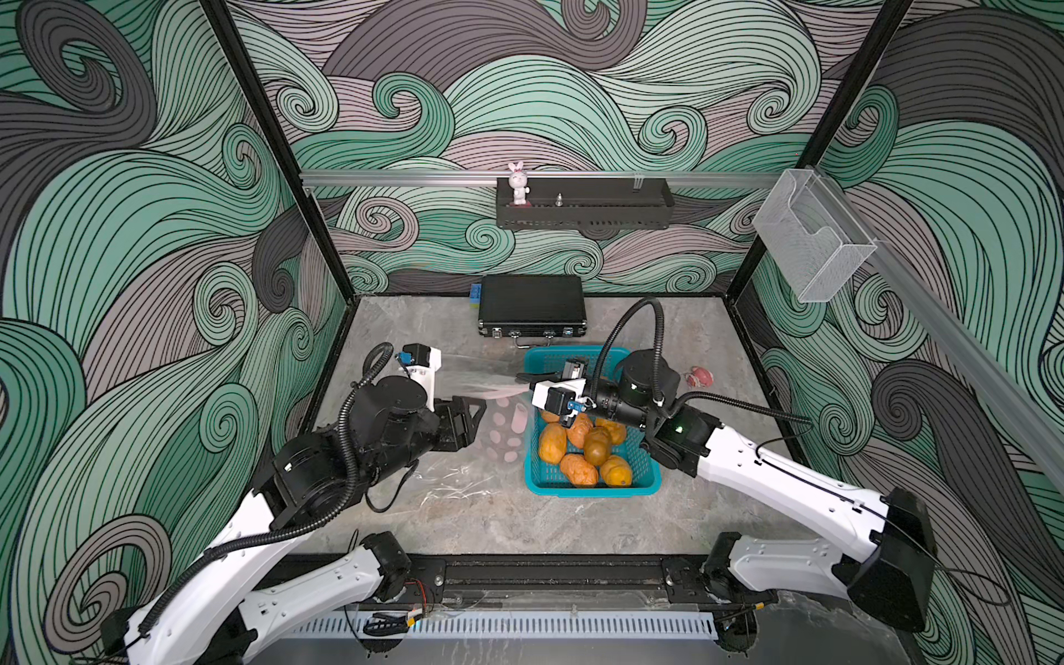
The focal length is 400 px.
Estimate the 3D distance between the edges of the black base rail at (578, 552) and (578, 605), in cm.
8.5
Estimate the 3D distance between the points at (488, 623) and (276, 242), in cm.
89.9
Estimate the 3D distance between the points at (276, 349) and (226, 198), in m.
0.335
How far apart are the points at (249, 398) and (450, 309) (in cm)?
54.8
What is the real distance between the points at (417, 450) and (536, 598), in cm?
45.2
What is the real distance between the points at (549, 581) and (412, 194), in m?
0.924
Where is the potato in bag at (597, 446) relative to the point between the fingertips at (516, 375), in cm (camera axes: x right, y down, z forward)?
16.2, 17.0, 20.0
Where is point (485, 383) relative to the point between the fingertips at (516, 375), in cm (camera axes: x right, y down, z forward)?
-4.8, 1.3, 0.1
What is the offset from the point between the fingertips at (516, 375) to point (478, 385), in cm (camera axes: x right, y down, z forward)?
-5.9, 1.6, -0.2
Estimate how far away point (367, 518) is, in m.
0.825
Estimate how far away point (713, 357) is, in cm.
109.2
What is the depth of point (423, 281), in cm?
123.8
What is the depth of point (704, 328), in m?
1.158
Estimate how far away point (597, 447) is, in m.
0.827
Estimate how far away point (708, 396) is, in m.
0.571
